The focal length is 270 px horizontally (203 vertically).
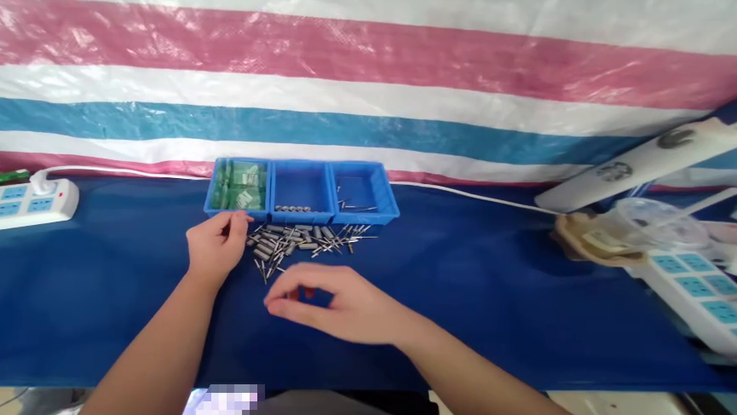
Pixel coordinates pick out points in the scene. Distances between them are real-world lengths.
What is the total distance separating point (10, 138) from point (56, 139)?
0.273 ft

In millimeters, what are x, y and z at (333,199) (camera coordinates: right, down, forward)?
(-54, -17, 423)

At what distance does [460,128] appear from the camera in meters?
0.47

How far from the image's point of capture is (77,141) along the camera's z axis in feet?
0.99

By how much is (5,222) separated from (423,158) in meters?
0.68

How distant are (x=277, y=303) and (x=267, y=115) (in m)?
0.33

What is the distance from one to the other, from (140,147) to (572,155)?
0.70 m

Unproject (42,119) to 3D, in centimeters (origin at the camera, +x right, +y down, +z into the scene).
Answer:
(-44.5, -16.9, 25.6)

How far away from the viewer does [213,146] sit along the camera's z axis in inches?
15.47

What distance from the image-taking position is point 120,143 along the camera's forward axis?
1.071 ft

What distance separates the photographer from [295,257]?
0.39 metres

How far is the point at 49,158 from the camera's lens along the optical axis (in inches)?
12.49

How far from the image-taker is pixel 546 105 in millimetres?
442

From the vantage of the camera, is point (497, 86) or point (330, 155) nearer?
point (497, 86)

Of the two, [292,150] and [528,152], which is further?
[528,152]

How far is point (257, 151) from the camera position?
43.3 cm

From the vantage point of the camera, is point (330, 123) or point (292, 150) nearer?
point (330, 123)

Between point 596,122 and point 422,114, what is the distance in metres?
0.23

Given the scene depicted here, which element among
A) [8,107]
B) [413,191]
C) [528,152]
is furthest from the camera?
[413,191]

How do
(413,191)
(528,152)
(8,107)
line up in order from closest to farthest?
(8,107)
(528,152)
(413,191)

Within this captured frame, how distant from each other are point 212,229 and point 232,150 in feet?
0.70

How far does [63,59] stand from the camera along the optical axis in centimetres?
21.4

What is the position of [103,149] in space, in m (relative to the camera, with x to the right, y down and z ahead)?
(-0.409, -0.127, 0.322)
